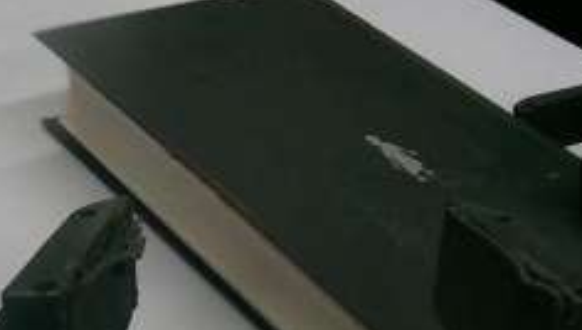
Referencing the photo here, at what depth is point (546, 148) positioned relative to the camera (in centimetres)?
21.7

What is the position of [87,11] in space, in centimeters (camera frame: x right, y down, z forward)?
(-9.9, -7.4, 25.6)

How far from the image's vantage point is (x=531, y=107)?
241mm

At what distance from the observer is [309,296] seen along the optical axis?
137 mm

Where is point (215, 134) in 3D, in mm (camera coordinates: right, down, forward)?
(-23, -9, 163)

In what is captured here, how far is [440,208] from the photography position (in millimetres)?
169

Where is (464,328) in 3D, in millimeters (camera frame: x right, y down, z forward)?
(28, 27, 89)

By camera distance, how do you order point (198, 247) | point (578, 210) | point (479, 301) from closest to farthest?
point (479, 301)
point (198, 247)
point (578, 210)

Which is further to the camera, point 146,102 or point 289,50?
point 289,50

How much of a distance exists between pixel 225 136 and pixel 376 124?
0.06m

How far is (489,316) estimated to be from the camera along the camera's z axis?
3.26 inches

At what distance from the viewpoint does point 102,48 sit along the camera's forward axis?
0.595ft

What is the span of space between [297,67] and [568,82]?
0.894 feet

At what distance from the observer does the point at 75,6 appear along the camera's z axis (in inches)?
10.07

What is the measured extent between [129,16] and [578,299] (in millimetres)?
180

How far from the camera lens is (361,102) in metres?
0.20

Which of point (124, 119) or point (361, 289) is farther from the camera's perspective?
point (124, 119)

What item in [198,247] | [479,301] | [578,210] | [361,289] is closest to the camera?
[479,301]

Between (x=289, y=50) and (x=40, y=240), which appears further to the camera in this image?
(x=289, y=50)

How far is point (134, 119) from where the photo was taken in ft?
0.52

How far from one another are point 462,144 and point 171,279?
0.12 meters

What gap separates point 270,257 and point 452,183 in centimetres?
7.3

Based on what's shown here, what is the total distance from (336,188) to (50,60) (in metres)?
0.14
